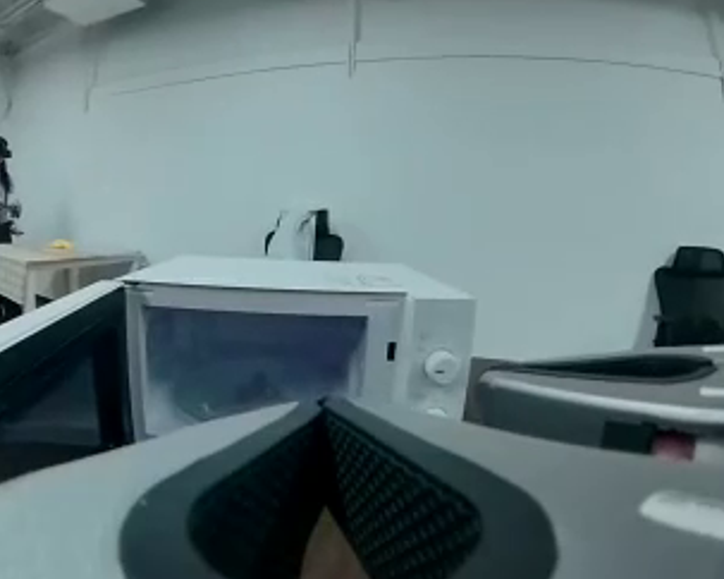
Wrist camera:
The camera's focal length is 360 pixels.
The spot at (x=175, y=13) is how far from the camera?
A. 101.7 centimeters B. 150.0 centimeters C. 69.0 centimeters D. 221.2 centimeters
D
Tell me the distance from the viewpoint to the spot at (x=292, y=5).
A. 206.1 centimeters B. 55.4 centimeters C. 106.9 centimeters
A
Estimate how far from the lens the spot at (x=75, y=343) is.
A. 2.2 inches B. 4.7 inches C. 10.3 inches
C
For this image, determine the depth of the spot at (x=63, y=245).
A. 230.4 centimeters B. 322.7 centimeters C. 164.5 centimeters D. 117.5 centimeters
A
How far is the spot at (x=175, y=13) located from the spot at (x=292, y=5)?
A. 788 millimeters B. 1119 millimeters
B
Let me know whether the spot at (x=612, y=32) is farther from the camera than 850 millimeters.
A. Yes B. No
A
